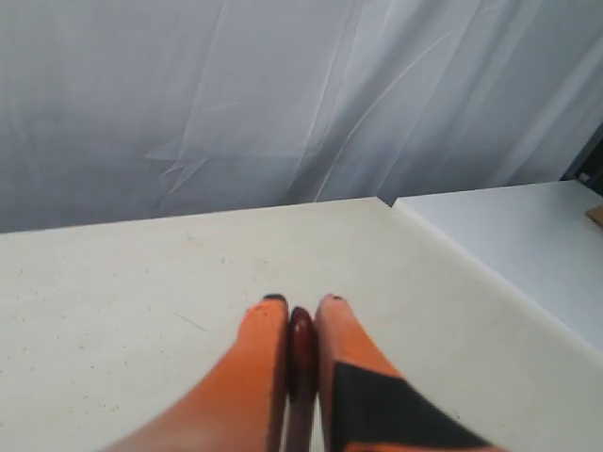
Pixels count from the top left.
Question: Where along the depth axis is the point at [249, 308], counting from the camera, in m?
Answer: 0.410 meters

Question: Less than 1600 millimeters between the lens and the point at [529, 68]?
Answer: yes

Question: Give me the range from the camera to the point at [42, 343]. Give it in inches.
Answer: 11.9 inches

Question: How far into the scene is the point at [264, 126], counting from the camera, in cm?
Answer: 64.4 centimeters

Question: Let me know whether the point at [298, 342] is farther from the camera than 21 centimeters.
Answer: no

